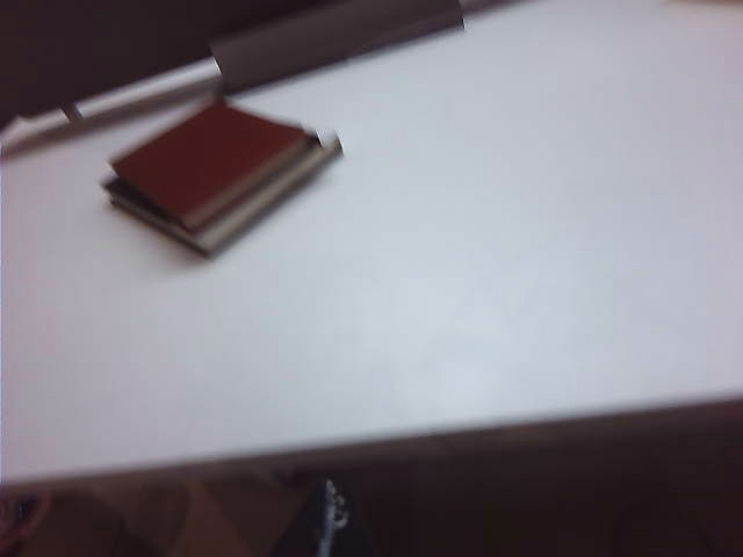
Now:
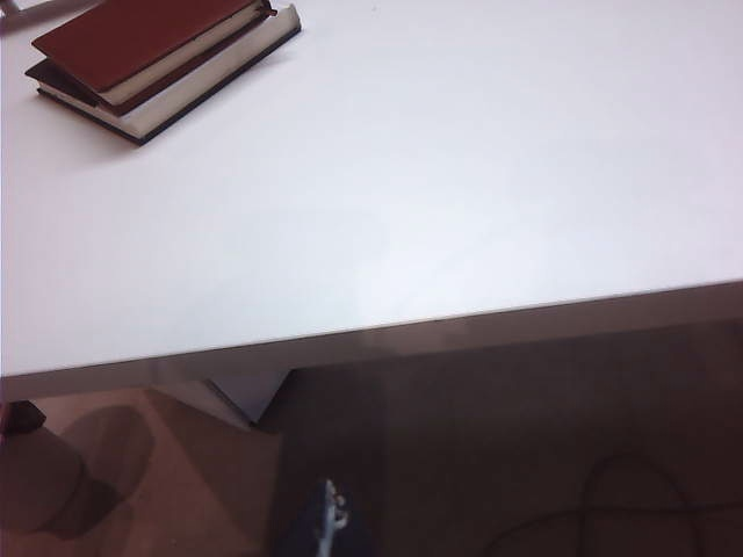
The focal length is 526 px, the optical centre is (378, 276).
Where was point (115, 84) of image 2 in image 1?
[191, 210]
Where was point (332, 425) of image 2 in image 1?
[361, 483]
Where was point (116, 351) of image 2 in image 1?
[208, 454]
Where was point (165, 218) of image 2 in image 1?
[238, 331]
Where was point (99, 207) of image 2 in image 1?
[179, 317]
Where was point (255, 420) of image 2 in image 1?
[291, 480]
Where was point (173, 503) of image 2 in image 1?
out of view
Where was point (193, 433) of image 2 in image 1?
[227, 490]
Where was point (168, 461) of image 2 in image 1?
[204, 518]
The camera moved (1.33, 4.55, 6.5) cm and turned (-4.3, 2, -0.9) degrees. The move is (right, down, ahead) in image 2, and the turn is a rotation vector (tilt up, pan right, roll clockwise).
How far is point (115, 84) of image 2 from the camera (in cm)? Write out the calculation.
In image 1: (191, 210)
Lens distortion: small
With the camera's turn undone = (191, 210) rotated by (4.3, -2, 0.9) degrees = (169, 165)
Parallax in y = 165 − 84 = 81 px
Pixels from centre = 165 − 276 = -111 px
Depth = (focal length × move down − pixels from centre × move ahead) ÷ parallax = (526 × 4.55 − (-111) × 6.5) ÷ 81 = (2393.3 − (-721.5)) ÷ 81 = 3114.8 ÷ 81 = 38.5 cm
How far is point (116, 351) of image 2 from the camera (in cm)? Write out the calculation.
In image 1: (208, 454)
Lens distortion: small
With the camera's turn undone = (208, 454) rotated by (4.3, -2, 0.9) degrees = (189, 410)
Parallax in x = 189 − 116 = 73 px
Pixels from centre = 189 − 378 = -189 px
Depth = (focal length × move right − pixels from centre × move ahead) ÷ parallax = (526 × 1.33 − (-189) × 6.5) ÷ 73 = (699.58 − (-1228.5)) ÷ 73 = 1928.08 ÷ 73 = 26.4 cm
